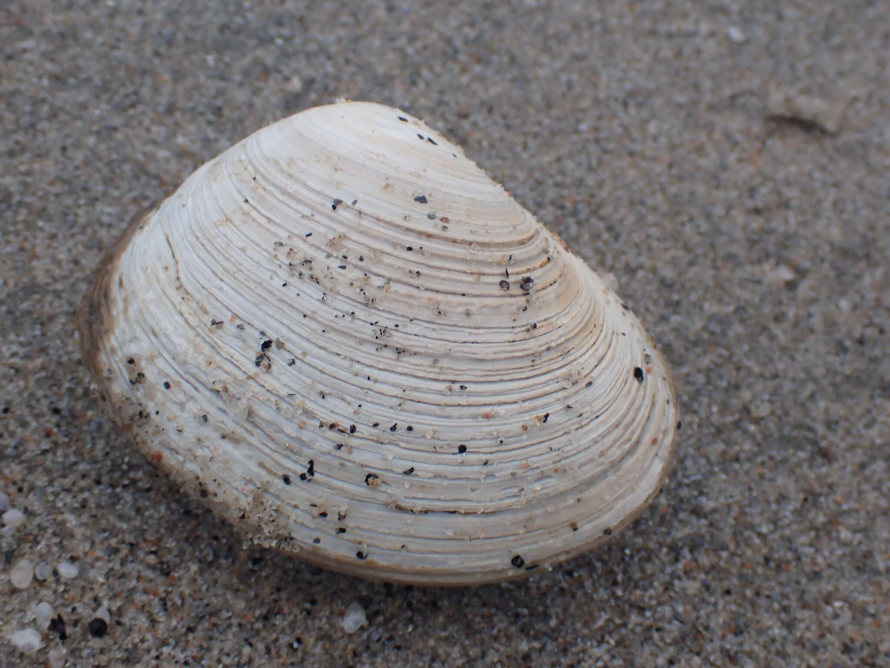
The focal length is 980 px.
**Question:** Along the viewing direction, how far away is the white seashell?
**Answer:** It's 0.055 m away.

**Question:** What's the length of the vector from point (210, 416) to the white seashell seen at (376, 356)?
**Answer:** It comes to 0.010 m.

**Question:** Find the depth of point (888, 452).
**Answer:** The depth is 0.073 m.

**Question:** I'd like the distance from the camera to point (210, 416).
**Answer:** The depth is 0.055 m.

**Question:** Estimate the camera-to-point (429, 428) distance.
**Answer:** Estimated at 0.055 m.

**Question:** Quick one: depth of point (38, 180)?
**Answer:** Estimated at 0.071 m.

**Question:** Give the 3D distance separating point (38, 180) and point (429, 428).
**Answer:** The distance is about 0.036 m.

